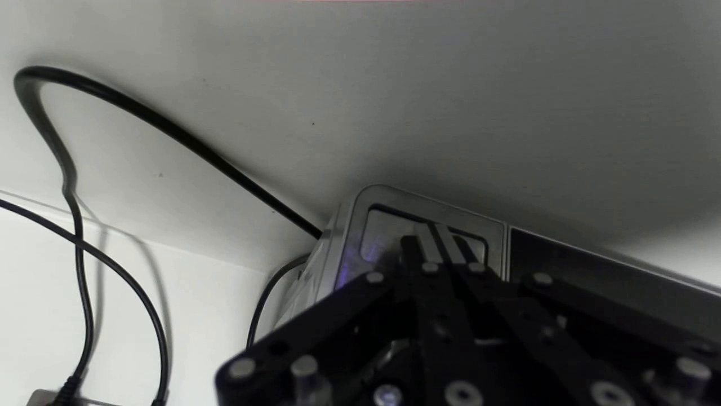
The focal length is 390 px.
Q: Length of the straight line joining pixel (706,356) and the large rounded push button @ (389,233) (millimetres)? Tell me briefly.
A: The distance separating pixel (706,356) and the large rounded push button @ (389,233) is roughly 107 millimeters.
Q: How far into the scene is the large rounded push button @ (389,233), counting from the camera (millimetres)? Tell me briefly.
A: The estimated depth of the large rounded push button @ (389,233) from the camera is 171 millimeters.
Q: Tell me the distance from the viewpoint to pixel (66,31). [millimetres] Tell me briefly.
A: The estimated depth of pixel (66,31) from the camera is 155 millimeters.
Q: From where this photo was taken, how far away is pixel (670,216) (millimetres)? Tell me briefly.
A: From the viewpoint of this photo, pixel (670,216) is 178 millimeters away.
